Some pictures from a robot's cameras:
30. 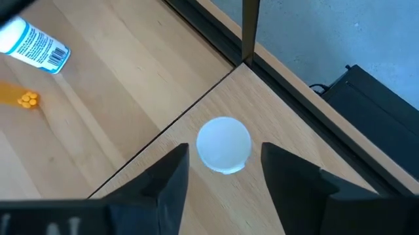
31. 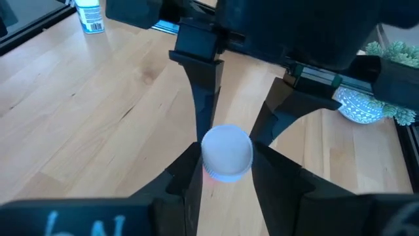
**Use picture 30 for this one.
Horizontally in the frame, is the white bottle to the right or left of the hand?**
Left.

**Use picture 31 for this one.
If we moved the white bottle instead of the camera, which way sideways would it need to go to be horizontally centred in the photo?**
Right.

